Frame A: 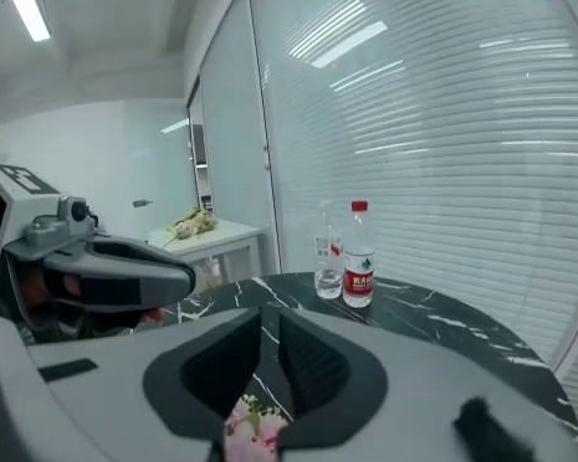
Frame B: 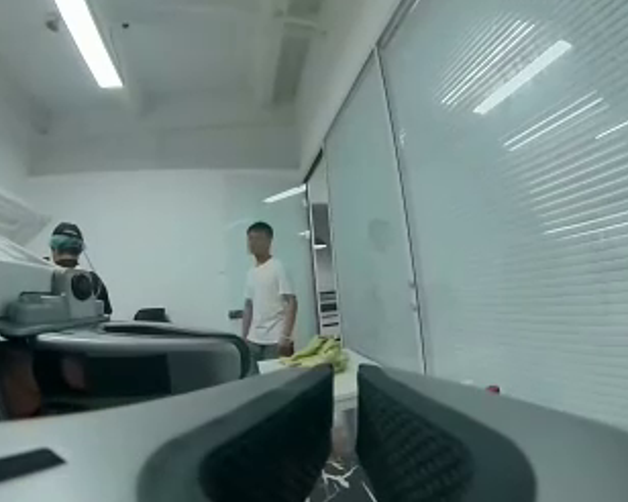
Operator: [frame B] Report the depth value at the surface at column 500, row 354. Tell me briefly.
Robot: 2.7 feet or so.
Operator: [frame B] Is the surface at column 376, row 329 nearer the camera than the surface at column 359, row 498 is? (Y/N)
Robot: N.
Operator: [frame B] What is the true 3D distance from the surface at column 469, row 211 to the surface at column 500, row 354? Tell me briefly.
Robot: Just about 1.5 feet.
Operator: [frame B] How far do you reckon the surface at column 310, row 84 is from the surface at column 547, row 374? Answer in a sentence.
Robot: I get 9.7 feet.
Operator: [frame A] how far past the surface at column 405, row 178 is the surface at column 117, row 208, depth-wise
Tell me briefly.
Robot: By about 4.6 feet.
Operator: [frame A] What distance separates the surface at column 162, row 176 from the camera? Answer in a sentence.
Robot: The depth is 7.1 feet.
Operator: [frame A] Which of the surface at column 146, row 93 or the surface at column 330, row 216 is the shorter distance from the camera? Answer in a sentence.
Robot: The surface at column 330, row 216 is in front.
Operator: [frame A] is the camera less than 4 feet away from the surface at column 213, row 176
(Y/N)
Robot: N.
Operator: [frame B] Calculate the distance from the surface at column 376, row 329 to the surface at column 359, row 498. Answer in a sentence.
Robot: That's roughly 3.6 feet.
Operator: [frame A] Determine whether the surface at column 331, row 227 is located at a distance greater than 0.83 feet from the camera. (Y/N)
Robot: Y.
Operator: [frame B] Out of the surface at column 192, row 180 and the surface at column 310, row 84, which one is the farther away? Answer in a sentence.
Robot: It's the surface at column 192, row 180.
